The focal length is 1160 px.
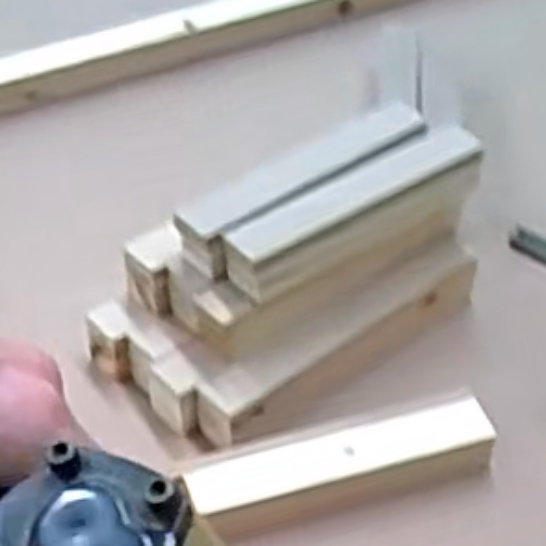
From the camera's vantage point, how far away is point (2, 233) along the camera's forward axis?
95.6 cm

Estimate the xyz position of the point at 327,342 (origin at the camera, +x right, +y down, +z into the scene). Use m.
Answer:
(0.034, 0.044, 0.725)

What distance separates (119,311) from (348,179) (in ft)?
0.545

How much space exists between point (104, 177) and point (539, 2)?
462 mm

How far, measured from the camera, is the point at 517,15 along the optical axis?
3.659 ft

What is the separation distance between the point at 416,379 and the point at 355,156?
14.6cm

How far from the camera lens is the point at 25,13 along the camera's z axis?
1129 millimetres

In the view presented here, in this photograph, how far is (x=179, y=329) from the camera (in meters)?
0.724

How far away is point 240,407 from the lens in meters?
0.685

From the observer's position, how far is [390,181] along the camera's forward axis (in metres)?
0.731

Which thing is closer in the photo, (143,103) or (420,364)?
(420,364)

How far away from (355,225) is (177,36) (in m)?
0.381

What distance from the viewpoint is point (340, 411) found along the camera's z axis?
2.330 ft

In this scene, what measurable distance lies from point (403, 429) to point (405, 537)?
65mm

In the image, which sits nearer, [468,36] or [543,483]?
[543,483]

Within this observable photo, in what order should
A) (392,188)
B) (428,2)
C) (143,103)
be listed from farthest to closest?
(428,2), (143,103), (392,188)

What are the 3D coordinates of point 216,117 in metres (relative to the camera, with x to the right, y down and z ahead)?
(-0.048, -0.131, 0.989)

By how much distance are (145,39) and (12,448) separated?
2.427ft

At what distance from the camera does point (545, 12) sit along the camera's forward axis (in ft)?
3.691

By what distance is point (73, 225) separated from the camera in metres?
0.971

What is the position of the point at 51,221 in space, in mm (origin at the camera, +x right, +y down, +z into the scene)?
(-184, -42, 965)

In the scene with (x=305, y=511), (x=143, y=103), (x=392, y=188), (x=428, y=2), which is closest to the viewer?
(x=305, y=511)

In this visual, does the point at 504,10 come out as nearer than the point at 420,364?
No
